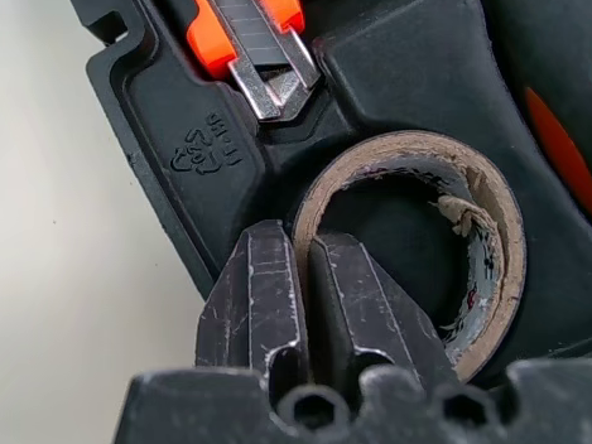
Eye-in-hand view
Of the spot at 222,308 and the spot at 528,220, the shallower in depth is the spot at 222,308.
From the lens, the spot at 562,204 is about one hundred millimetres away.
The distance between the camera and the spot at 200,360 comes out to sixty-four millimetres.
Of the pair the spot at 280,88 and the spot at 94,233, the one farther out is the spot at 94,233.
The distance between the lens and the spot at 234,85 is one hundred fifteen millimetres.
